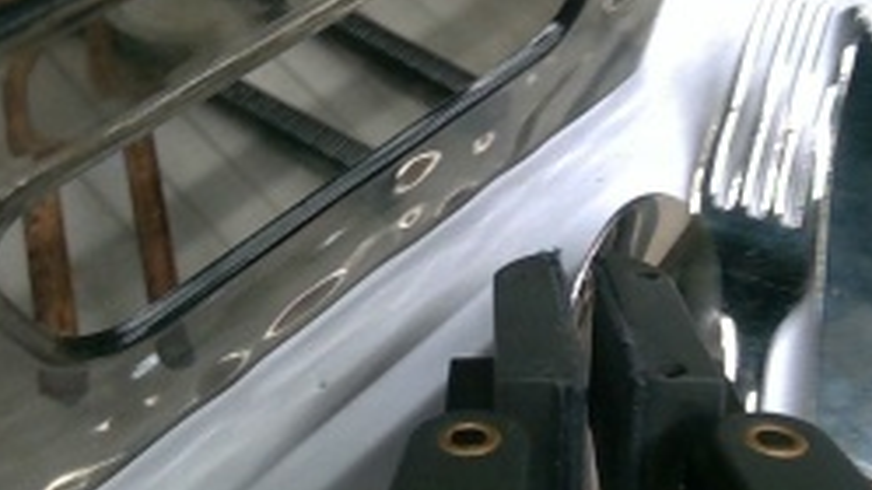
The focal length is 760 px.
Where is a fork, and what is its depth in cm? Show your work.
Position in the image: (758, 190)
Endpoints: (691, 188), (815, 210)
Apparent size = √((815 - 691)² + (210 - 188)²) = 126 px
True size ≈ 2.3 cm
Depth = focal length · true size / apparent size = 760 · 2.3 / 126 = 13.9 cm
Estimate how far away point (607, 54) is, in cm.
13.8
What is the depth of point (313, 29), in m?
0.074
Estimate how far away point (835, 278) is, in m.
0.137
